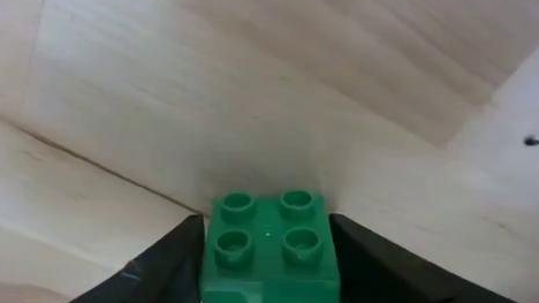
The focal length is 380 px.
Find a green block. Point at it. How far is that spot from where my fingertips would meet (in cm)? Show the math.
Where the fingertips would meet: pixel (276, 234), depth ≈ 10.9 cm
Green block: pixel (270, 283), depth ≈ 8.2 cm
Forward = object depth − fingertip depth = 8.2 − 10.9 = -2.7 cm
Right of the fingertips ≈ -0.4 cm
Down from the fingertips ≈ 0.6 cm
Straight-line distance = √(forward² + right² + down²) = √((-2.7)² + (-0.4)² + 0.6²) = 2.8 cm
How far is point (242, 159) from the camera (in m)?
0.110
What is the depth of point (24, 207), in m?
0.127
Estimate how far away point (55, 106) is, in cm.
10.5
